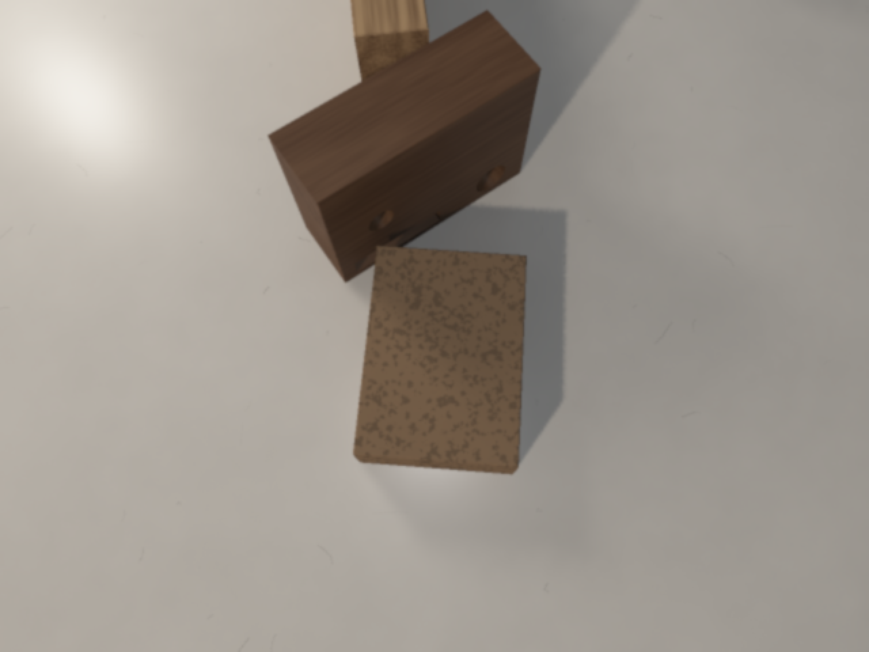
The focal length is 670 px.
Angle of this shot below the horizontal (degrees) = 71
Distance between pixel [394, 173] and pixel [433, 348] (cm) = 9.8
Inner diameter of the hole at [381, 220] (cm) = 1.7
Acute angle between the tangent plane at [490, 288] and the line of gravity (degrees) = 90
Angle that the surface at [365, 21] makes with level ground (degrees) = 0
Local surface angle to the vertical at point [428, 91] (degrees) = 90
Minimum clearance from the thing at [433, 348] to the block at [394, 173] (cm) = 0.5
